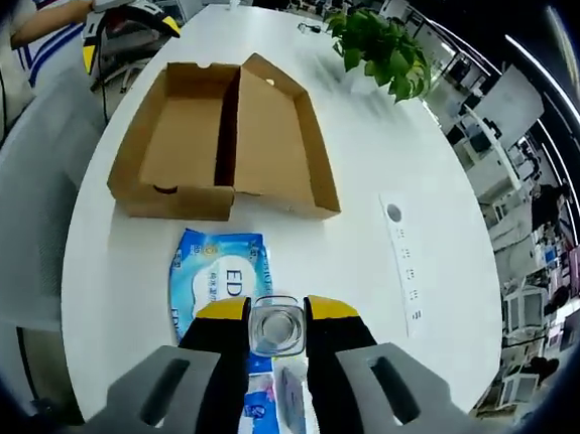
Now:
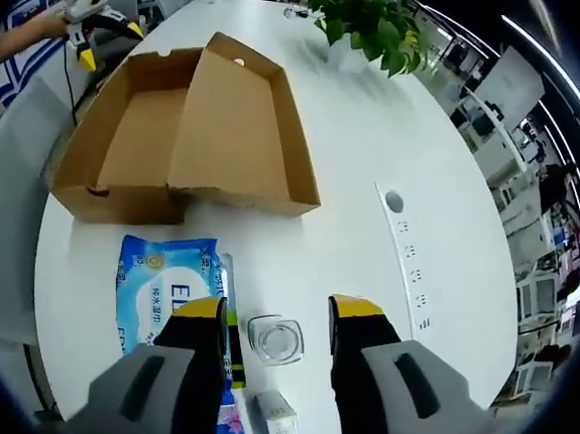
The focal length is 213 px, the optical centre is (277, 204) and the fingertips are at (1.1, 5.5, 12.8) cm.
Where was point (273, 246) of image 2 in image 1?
[301, 244]
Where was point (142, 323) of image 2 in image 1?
[198, 304]
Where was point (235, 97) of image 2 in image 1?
[271, 116]
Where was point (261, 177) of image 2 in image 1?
[293, 185]
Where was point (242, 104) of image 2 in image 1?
[277, 123]
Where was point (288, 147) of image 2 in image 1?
[313, 160]
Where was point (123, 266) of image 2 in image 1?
[180, 254]
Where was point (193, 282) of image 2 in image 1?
[244, 268]
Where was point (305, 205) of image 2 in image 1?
[328, 211]
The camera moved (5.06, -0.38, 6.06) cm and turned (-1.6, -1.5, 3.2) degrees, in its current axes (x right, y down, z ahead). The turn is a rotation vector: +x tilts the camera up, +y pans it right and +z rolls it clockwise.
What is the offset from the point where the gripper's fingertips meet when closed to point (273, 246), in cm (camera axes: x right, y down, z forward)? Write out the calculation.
Match in image 1: (301, 244)
Lens distortion: small
Corrected for the turn = (301, 244) rotated by (1.6, 1.5, -3.2) degrees = (309, 236)
Disparity in x = 309 - 273 = 36 px
Pixels from centre = 309 - 277 = 32 px
Depth = (focal length * move right - pixels from centre * move ahead) / disparity = (213 * 5.06 - 32 * 6.06) / 36 = (1077.78 - 193.92) / 36 = 883.86 / 36 = 24.6 cm
Right of the camera = (x - centre x) * depth / focal length = (273 - 277) * 24.6 / 213 = -0.5 cm
Down from the camera = (y - centre y) * depth / focal length = (246 - 204) * 24.6 / 213 = 4.9 cm
From the fingertips = (right, down, depth) - fingertips = (-0.5, 4.9, 24.6) - (1.1, 5.5, 12.8) = (-1.6, -0.6, 11.8) cm
If I closed now, would that point be between the fingertips? no
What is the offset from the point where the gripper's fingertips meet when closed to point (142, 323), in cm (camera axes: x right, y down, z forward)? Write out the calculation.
Match in image 1: (198, 304)
Lens distortion: too large to triangulate
Depth ~ 14.5 cm
Right of the camera ~ -12.5 cm
Down from the camera ~ 11.1 cm
From the fingertips = (right, down, depth) - fingertips = (-12.5, 11.1, 14.5) - (1.1, 5.5, 12.8) = (-13.6, 5.6, 1.7) cm
If I closed now, would that point be between the fingertips? no
